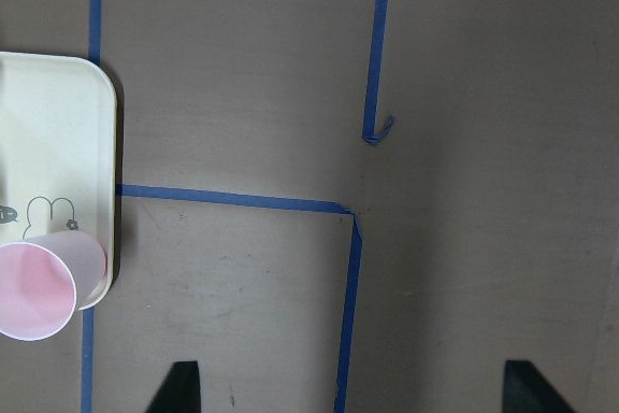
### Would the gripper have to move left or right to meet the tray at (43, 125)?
Left

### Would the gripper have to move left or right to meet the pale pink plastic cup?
Left

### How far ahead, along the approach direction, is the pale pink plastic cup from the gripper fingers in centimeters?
Approx. 25.9 cm

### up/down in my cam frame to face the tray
Up

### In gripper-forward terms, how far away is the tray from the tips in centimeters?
Approx. 28.3 cm

